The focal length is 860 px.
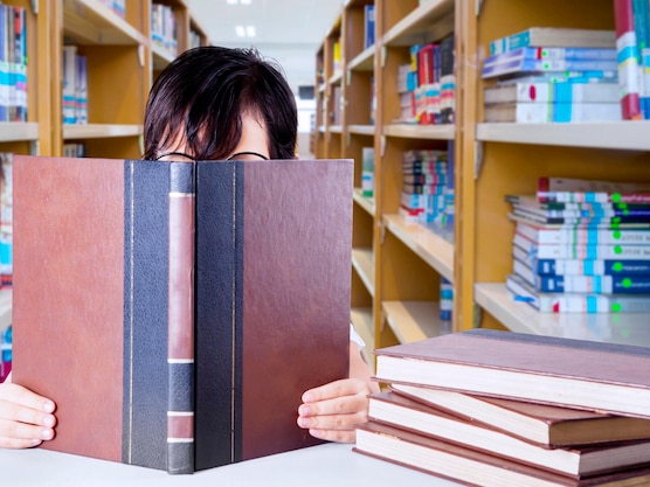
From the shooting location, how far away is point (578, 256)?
1746 millimetres

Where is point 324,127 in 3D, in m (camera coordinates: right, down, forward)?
(0.00, -0.96, 7.14)

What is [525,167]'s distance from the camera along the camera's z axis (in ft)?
6.67

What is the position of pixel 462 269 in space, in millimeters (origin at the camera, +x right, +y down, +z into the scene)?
(328, 61, 2068)

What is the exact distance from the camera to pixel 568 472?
63cm

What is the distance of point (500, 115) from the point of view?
6.30 ft

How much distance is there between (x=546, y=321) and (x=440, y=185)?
74.3 inches

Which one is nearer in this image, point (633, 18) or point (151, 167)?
point (151, 167)

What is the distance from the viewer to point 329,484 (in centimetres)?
72

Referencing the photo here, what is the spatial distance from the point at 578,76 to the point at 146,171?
1.28 metres

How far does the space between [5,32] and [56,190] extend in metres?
1.55

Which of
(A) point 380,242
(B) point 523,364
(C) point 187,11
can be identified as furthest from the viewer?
(C) point 187,11

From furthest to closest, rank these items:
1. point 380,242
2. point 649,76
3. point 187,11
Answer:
point 187,11, point 380,242, point 649,76

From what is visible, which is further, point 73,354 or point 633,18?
point 633,18

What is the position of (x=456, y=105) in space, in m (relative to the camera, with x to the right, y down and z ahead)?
(0.33, -0.34, 2.16)

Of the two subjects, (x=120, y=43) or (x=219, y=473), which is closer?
(x=219, y=473)

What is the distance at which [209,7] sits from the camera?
10.8 m

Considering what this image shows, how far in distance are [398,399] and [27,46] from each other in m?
1.87

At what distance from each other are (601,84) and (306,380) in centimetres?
119

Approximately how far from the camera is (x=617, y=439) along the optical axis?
2.12 ft

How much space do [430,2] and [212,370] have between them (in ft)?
6.26

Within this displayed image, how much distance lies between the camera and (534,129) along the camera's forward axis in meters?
1.58

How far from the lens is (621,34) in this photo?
4.64 ft
